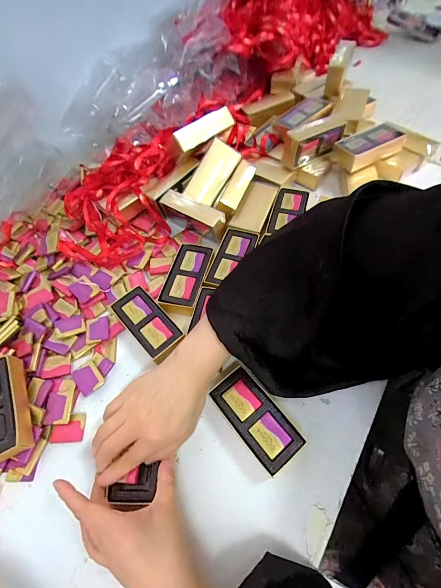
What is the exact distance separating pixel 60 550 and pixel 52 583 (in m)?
0.026

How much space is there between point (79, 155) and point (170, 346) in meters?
0.561

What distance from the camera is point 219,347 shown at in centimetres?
32.1

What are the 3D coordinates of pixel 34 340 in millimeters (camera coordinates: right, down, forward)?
(-271, 68, 435)

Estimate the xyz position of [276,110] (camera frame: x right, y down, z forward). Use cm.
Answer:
(12.6, -41.6, 67.6)

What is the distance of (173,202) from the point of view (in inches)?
20.79

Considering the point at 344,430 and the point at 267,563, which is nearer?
the point at 267,563

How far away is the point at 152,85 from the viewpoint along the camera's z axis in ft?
2.253

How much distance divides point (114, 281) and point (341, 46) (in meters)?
0.770

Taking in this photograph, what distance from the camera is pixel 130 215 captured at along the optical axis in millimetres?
554

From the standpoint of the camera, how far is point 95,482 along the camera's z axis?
1.047ft

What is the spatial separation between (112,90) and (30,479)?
728mm

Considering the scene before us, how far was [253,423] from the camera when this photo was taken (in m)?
0.342

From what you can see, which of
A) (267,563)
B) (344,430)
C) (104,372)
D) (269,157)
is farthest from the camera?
(269,157)

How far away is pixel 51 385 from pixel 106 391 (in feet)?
0.239

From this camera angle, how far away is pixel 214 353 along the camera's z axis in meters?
0.321

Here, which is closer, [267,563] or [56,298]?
[267,563]

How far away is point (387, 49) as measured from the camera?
0.868 m

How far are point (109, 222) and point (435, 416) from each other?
1.772ft

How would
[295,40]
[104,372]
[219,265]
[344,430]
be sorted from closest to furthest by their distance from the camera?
[344,430] < [104,372] < [219,265] < [295,40]

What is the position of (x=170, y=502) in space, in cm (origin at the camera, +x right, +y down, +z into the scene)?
(-5.0, 21.1, 30.2)

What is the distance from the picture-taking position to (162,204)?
0.515m

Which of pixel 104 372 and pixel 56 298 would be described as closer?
pixel 104 372
